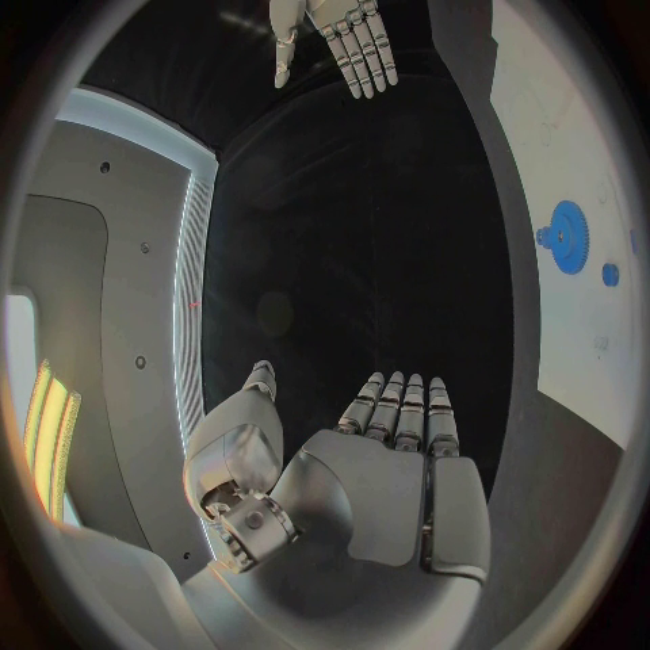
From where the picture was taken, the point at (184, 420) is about 40.1 inches away.
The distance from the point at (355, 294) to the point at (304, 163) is 22.9 inches.
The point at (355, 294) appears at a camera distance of 26.8 inches.
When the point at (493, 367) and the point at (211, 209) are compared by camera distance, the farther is the point at (211, 209).
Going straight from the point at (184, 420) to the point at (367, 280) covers 54.6 inches.
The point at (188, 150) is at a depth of 35.0 inches.
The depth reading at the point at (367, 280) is 26.0 inches.
